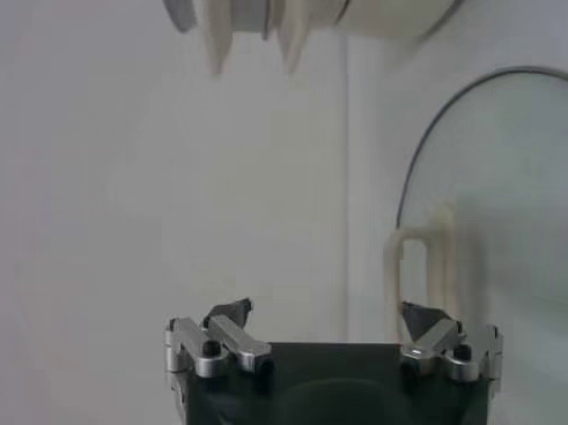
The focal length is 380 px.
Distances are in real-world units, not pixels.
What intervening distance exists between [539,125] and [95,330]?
0.59 m

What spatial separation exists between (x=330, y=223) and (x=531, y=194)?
379 millimetres

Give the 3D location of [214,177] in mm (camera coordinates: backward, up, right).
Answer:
(-577, 52, -102)

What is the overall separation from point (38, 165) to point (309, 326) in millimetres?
455

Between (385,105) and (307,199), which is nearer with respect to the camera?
(385,105)

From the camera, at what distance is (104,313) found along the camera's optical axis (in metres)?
0.56

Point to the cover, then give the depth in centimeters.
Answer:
[543,232], 21.2 centimeters

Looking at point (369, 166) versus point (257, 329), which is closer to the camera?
point (369, 166)

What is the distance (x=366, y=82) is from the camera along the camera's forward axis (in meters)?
0.49

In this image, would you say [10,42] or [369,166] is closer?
[369,166]

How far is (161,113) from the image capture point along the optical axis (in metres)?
0.57

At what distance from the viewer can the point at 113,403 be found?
0.56 metres

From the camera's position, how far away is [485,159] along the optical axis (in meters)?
0.26

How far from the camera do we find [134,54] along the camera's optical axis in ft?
1.86

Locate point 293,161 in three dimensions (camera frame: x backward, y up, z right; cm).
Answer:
(-58.6, 7.9, 1.5)

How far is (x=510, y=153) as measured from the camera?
0.24 m

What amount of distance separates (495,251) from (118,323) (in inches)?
20.22

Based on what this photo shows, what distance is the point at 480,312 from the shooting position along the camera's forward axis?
0.880 ft
